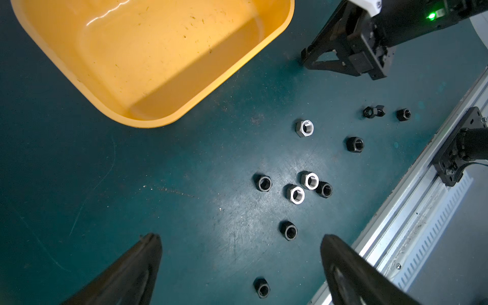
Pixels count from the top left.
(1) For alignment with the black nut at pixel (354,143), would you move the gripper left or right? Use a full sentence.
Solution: Horizontally, the black nut at pixel (354,143) is offset from the gripper to the right.
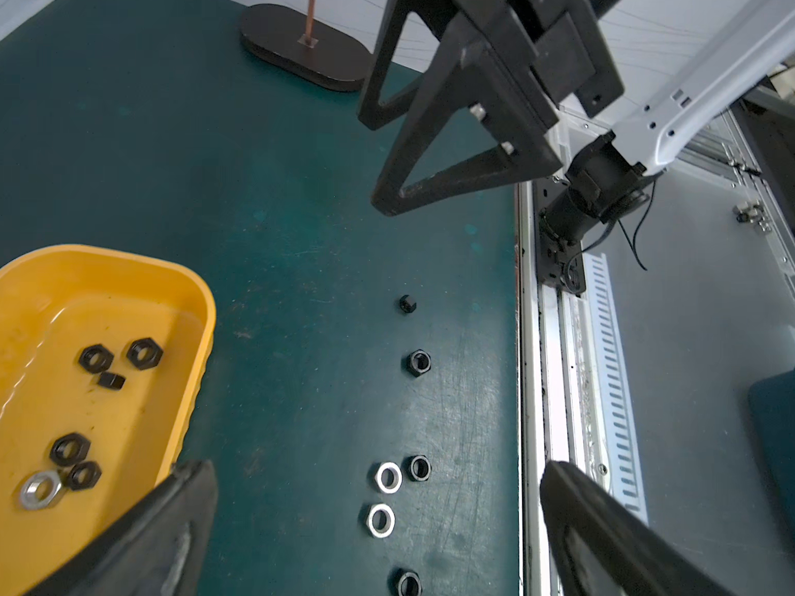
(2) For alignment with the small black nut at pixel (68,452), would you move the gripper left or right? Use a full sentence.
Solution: Horizontally, the small black nut at pixel (68,452) is offset from the gripper to the left.
